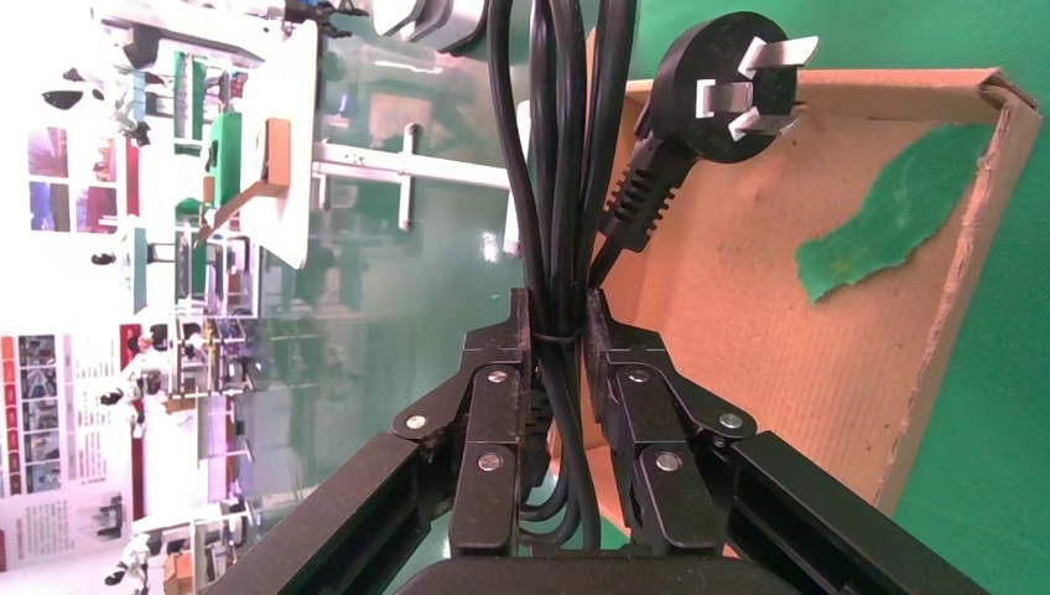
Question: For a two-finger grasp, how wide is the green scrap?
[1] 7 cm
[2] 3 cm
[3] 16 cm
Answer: [2]

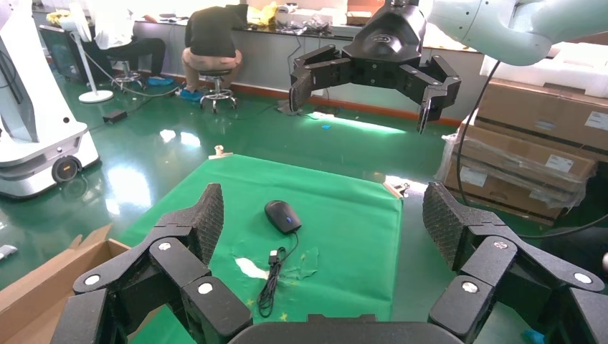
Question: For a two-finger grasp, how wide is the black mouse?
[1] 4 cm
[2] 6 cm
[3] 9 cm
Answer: [2]

